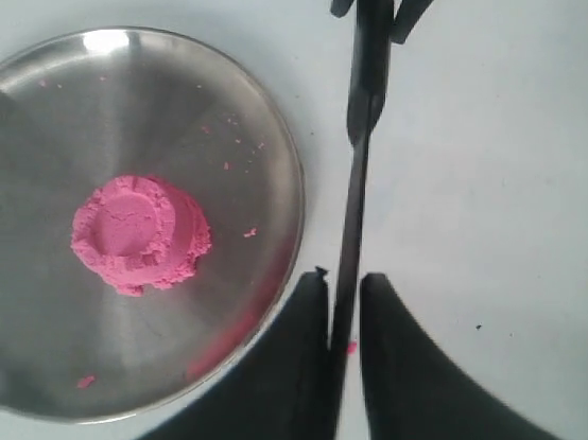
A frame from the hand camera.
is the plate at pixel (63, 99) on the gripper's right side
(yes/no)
No.
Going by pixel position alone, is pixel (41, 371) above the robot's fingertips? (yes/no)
No.
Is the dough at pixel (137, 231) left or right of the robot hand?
Left for the dough at pixel (137, 231).
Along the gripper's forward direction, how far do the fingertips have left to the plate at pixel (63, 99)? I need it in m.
Something like 0.277 m.
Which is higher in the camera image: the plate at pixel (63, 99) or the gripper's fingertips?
The plate at pixel (63, 99) is higher in the camera image.
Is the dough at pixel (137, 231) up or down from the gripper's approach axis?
Move the gripper down.
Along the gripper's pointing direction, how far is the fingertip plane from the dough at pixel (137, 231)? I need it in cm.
Roughly 18.8 cm.
